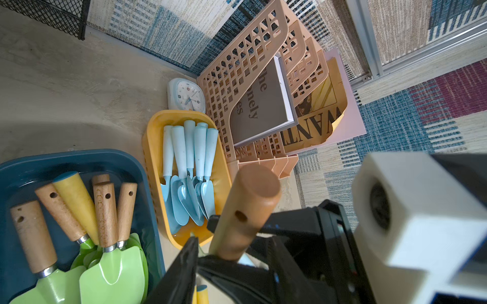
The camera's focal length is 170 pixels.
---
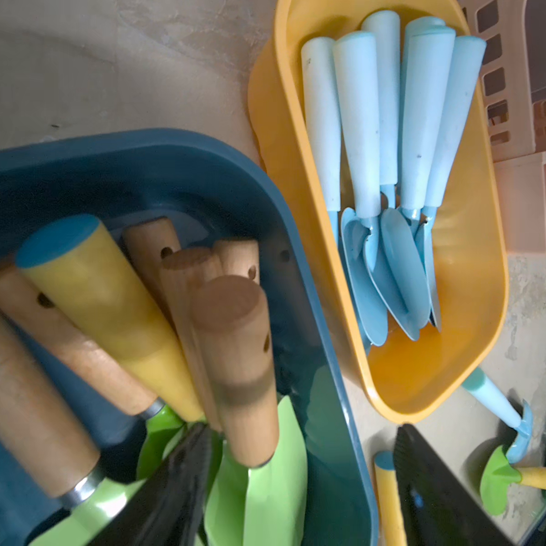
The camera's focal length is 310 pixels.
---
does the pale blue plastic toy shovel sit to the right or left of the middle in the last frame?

right

